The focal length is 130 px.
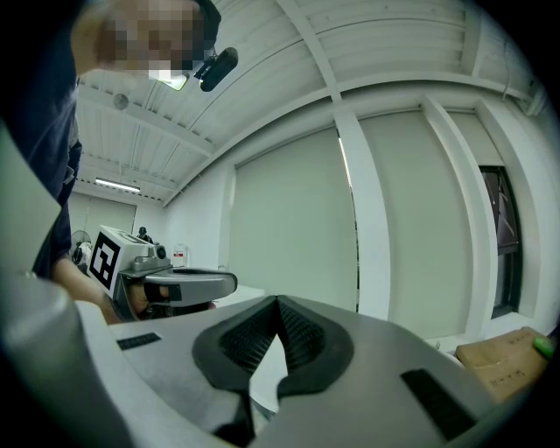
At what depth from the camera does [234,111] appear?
4.145 feet

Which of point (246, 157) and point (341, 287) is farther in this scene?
point (246, 157)

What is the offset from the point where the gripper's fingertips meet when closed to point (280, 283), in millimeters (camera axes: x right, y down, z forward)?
(13, 492, 1105)

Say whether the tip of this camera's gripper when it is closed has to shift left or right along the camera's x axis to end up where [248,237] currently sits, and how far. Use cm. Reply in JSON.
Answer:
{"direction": "left", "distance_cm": 36.7}

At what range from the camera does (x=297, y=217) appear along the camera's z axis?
123.2 centimetres

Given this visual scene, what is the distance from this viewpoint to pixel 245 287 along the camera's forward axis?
130.9 centimetres

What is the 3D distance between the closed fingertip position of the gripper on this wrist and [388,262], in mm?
912

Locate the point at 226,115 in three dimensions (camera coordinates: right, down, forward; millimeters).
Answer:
(-676, -1409, 1310)

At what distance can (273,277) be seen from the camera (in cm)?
126.3

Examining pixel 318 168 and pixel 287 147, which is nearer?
pixel 318 168

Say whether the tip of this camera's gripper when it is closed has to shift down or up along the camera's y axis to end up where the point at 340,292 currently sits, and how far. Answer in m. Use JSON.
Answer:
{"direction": "down", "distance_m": 0.465}

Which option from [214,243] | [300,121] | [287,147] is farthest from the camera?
[214,243]

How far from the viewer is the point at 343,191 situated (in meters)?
1.04

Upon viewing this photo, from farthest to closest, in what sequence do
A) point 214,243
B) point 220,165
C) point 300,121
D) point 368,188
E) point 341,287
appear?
point 220,165 → point 214,243 → point 300,121 → point 341,287 → point 368,188

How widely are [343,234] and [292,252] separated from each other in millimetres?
473

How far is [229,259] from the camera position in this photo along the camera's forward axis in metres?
1.65

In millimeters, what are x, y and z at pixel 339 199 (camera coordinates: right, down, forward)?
(502, -239, 1050)

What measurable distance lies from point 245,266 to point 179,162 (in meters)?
2.35

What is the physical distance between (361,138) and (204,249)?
89.21 inches

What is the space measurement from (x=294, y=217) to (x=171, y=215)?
366.9 cm

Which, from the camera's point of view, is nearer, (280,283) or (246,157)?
(280,283)

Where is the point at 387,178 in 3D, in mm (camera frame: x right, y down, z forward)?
(861, -389, 854)

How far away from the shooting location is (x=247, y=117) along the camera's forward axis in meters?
1.36

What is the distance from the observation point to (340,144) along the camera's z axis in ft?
3.59

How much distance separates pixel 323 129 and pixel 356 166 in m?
0.70

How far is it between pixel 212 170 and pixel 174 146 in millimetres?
779

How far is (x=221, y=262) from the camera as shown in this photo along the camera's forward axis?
5.140 ft
